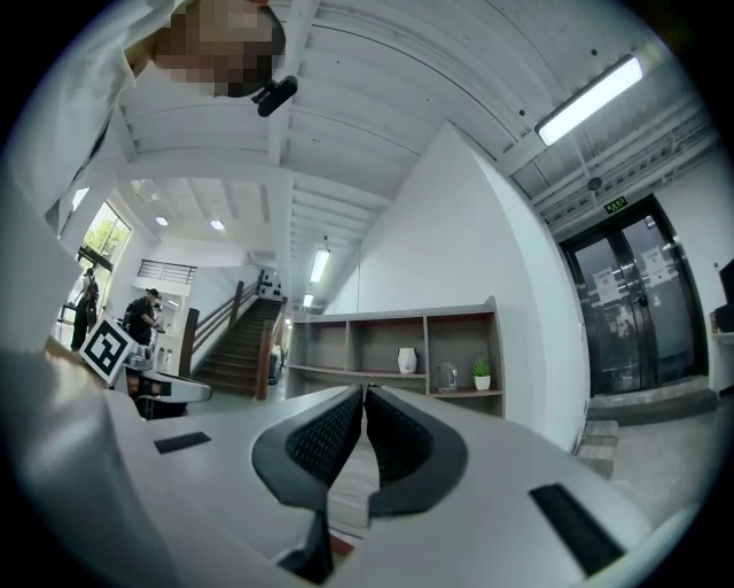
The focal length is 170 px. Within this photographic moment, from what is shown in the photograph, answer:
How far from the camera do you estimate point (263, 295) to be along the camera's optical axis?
494.4cm

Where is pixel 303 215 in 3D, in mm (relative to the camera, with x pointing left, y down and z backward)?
(900, -1124, -2137)

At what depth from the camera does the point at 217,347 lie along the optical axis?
9.902 feet

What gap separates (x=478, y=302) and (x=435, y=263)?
41.2 cm

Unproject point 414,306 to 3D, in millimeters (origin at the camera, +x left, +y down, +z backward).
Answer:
(-316, 59, -1177)

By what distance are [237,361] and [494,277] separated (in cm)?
427.6

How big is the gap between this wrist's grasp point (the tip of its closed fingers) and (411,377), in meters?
0.52

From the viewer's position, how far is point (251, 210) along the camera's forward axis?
2509 mm

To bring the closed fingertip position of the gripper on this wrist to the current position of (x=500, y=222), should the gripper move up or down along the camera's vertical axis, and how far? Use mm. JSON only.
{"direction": "up", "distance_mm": 398}

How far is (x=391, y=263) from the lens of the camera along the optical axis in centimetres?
160.3

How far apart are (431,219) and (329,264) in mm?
2544

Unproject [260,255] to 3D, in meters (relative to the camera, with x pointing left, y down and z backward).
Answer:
(2.834, -1.102, -4.008)

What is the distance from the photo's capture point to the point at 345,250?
9.652 feet

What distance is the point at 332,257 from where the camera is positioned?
3145 millimetres

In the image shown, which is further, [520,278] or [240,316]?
[240,316]

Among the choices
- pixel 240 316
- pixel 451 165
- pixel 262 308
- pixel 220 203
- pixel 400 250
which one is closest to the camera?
pixel 451 165

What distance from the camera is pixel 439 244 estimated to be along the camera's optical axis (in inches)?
40.30

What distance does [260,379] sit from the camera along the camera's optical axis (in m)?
2.83

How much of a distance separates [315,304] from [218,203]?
3.60 meters

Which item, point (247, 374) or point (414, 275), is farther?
point (247, 374)

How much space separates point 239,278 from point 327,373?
4.75 metres

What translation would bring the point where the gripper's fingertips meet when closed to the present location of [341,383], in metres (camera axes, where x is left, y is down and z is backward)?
(0.124, 0.345, -0.645)

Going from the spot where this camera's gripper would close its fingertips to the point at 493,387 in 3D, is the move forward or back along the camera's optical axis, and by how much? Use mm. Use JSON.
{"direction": "forward", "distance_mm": 395}

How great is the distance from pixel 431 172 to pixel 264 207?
2.67 meters

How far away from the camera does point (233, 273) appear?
370.7 centimetres

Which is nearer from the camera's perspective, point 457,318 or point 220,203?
point 457,318

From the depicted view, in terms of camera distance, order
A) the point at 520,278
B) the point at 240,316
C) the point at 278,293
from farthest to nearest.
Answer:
1. the point at 278,293
2. the point at 240,316
3. the point at 520,278
